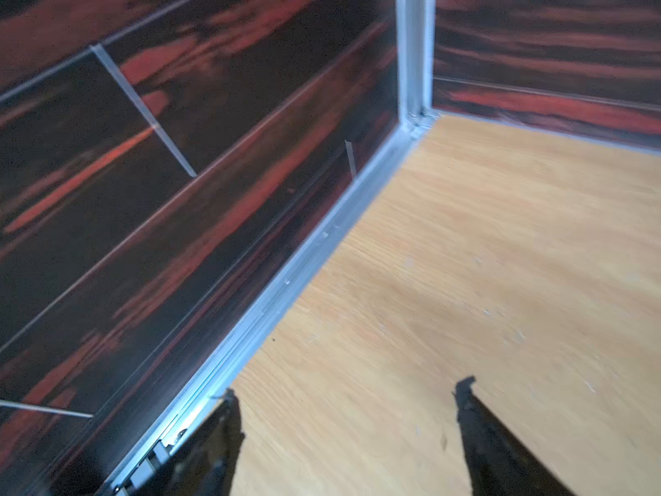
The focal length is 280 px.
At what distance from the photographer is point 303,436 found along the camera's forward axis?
27.3 centimetres

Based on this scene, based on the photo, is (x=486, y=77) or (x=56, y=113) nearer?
(x=56, y=113)

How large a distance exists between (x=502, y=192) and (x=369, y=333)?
263mm

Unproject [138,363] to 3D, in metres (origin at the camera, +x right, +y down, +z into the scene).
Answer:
(-0.222, 0.126, 0.333)

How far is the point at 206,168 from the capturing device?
31.1 cm

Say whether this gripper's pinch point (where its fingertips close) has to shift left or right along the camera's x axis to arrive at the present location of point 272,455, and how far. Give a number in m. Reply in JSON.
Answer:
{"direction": "left", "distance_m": 0.062}

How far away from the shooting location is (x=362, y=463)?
24.8 cm

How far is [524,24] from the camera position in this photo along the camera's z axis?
363mm

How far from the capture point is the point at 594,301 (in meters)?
0.271

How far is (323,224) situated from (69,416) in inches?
13.93

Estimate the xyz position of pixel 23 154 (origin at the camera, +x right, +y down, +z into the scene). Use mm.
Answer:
(-212, -61, 205)

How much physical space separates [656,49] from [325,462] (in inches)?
21.78

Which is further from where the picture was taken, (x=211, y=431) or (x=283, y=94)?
(x=283, y=94)

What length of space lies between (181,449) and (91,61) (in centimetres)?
26.4

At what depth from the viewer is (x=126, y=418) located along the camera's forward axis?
1.131ft

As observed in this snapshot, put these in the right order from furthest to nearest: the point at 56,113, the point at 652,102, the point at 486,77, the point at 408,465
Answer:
the point at 486,77, the point at 652,102, the point at 408,465, the point at 56,113

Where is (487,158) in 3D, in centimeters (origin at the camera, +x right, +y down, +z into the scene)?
(24.4, -12.9, 41.9)

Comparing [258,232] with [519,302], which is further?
[258,232]

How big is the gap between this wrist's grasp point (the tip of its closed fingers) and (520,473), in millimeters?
51

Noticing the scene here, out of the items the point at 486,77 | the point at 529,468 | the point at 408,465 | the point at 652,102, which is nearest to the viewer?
the point at 529,468

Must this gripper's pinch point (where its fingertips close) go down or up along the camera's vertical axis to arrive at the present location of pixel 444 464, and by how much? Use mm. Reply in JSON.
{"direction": "down", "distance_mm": 123}

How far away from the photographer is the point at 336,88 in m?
0.419

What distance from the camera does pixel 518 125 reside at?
44.7 centimetres

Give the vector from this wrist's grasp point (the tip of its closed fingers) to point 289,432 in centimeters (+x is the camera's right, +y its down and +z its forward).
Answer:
(-4.5, 12.1, 18.4)

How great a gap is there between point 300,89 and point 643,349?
1.482ft

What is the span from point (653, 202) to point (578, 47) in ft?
0.674

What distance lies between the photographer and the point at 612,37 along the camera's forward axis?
31.7cm
